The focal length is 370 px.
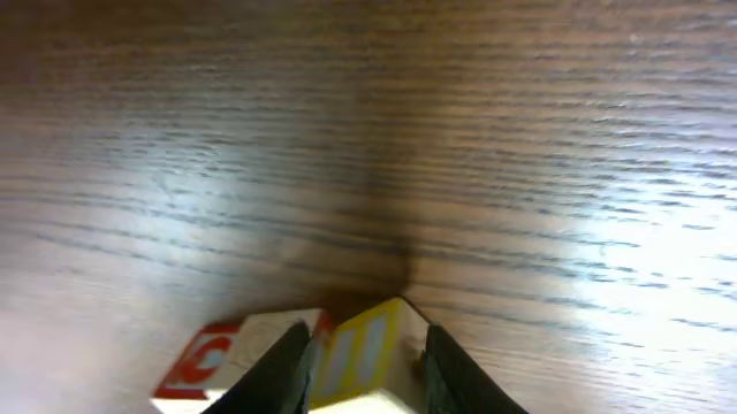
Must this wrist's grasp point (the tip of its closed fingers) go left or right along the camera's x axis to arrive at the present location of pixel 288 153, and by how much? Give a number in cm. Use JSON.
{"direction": "left", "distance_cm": 1.9}

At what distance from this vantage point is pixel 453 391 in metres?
0.07

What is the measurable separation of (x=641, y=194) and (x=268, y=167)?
0.277ft

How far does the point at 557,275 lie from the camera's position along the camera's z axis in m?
0.09

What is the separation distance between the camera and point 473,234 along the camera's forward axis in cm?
9.2

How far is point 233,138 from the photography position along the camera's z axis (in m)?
0.09

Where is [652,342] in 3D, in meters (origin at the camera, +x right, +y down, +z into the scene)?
(0.075, 0.036, 0.097)

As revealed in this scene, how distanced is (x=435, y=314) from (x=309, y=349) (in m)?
0.04

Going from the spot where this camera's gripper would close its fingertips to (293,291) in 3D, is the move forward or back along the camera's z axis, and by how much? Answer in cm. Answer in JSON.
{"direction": "forward", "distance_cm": 2.6}

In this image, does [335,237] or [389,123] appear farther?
[335,237]

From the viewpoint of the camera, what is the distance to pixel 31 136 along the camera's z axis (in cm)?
11.1

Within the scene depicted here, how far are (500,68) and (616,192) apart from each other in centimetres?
3.6

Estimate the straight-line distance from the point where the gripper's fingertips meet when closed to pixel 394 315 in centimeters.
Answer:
1.4

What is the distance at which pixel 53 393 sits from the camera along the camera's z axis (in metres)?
0.24

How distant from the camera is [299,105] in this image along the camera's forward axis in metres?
0.08

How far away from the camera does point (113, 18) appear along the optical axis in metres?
0.08

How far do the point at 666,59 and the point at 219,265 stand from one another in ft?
0.41

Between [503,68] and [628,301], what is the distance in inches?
2.63

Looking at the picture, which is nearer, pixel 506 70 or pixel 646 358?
pixel 506 70

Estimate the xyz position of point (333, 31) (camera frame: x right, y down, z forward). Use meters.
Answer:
(-0.006, -0.035, 0.074)

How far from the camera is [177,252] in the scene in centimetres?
12.5

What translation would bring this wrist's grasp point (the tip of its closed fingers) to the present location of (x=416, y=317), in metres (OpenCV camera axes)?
(0.015, -0.002, 0.014)

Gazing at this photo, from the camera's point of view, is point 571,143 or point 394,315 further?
point 394,315

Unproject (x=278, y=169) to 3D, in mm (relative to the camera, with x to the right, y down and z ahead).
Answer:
(-22, -9, 96)

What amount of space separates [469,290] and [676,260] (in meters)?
0.05
